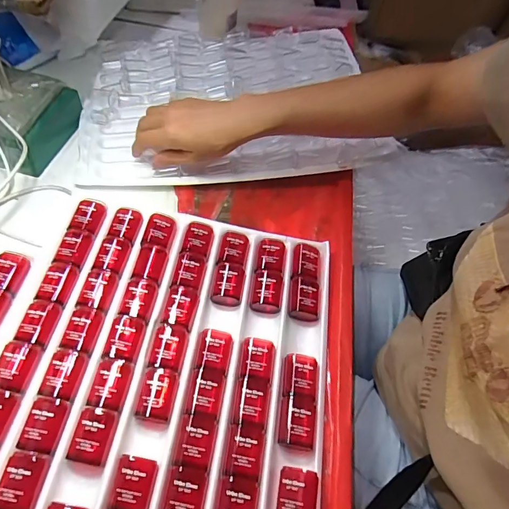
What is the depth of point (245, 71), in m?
0.52
